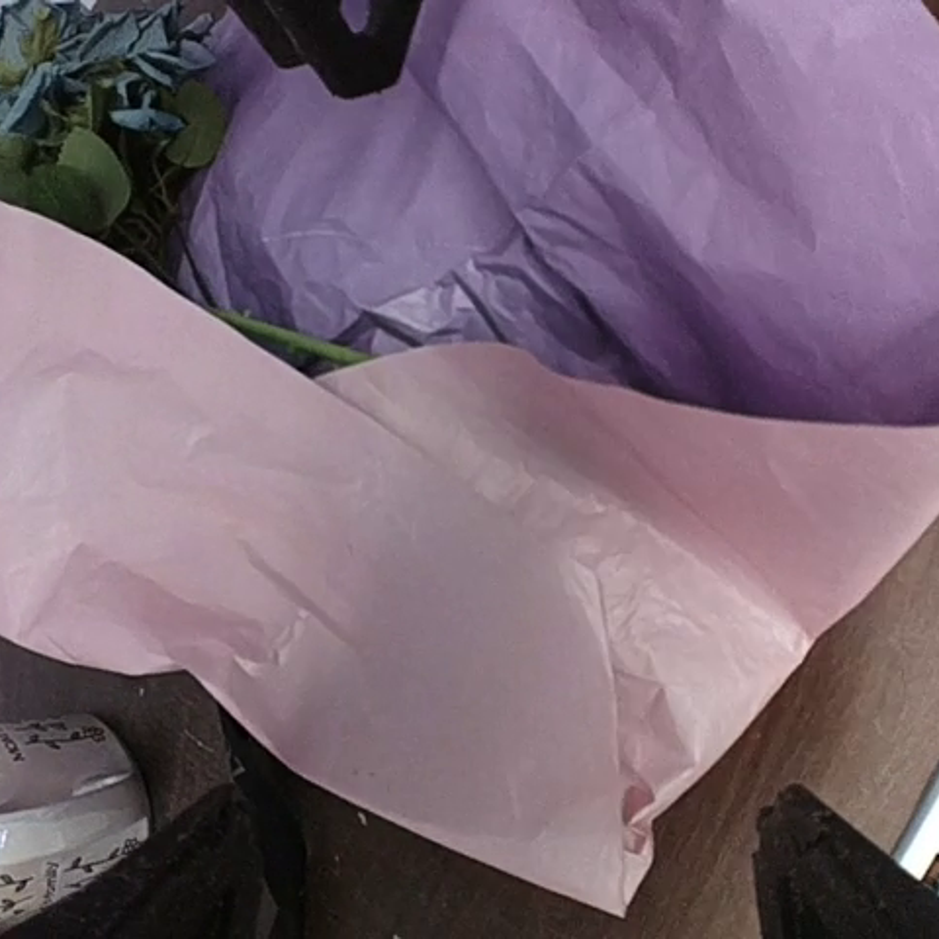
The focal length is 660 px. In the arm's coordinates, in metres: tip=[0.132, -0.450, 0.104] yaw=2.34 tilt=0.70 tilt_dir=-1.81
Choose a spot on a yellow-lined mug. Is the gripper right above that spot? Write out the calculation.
Yellow-lined mug: at (2, 816)
Going straight down, the gripper lands at: (600, 753)
Error right in the picture ≈ -0.190 m
Error up in the picture ≈ -0.051 m
Picture right, in the arm's axes = (cos(yaw), sin(yaw)) = (cos(2.34), sin(2.34)) = (-0.696, 0.718)
Picture up, in the arm's axes = (-sin(yaw), cos(yaw)) = (-0.718, -0.696)
Move = error right × picture right + error up × picture up = -0.190 × (-0.696, 0.718) + (-0.051) × (-0.718, -0.696) = (0.169, -0.101) m
Target = tip + move = (0.132, -0.450) + (0.169, -0.101) = (0.301, -0.551) m
Length of the move = √(0.169² + (-0.101)²) = 0.197 m
Lined up (within 0.02 m)? 0.197 ≥ 0.02, so no
